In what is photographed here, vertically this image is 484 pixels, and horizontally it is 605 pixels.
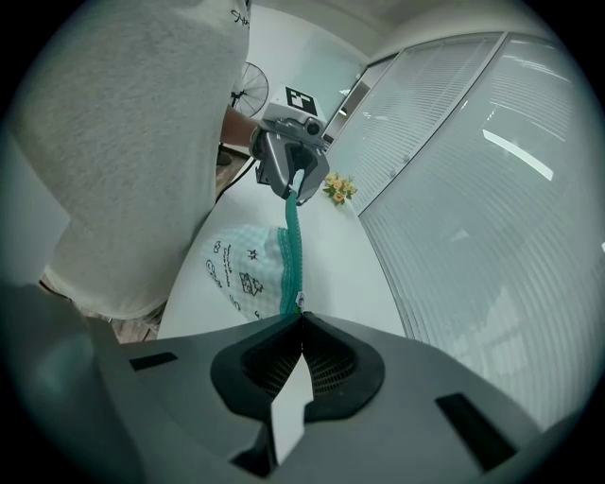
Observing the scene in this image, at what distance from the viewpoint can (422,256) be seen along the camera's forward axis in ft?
1.364

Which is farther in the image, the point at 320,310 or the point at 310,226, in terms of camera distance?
the point at 310,226

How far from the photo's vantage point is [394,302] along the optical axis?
43.0 cm

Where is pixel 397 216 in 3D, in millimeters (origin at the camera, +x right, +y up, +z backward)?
(401, 115, -541)

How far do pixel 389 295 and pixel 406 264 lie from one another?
5.31 inches

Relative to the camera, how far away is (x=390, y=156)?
2.020 ft

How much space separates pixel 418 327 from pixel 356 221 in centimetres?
51.5

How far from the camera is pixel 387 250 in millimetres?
557

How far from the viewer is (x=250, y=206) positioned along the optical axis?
1.213 feet

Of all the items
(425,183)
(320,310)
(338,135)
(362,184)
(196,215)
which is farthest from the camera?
(338,135)

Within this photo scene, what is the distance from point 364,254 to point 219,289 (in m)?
0.482

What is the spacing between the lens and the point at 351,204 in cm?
80.4

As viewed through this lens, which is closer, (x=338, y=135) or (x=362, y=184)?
(x=362, y=184)

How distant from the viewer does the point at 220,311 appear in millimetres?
192

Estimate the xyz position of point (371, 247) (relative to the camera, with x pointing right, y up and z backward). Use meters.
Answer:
(0.293, -0.019, -0.586)

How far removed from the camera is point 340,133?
1.244m

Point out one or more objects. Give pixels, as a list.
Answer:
- zipper (292,250)

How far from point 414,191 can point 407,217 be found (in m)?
0.117
